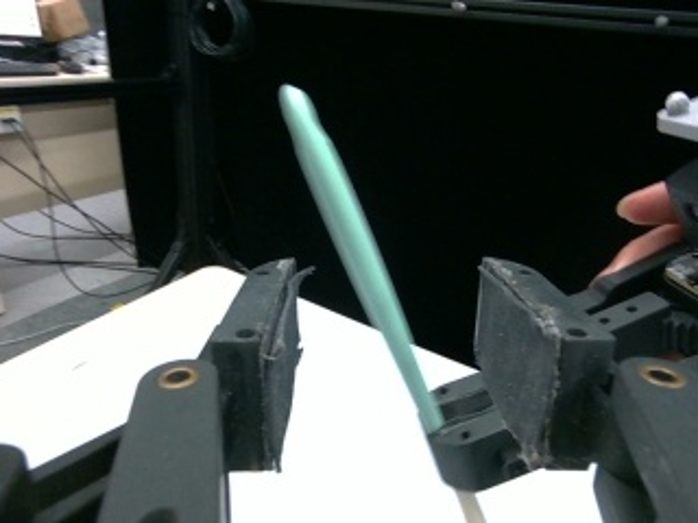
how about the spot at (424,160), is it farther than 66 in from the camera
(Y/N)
N

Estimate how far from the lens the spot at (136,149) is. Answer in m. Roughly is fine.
1.39 m from the camera.

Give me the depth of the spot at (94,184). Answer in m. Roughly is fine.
1.68 m.

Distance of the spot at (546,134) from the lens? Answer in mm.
That's 982 mm.

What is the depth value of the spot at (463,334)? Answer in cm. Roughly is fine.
Close to 122 cm.

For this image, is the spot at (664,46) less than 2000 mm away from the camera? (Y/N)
Y

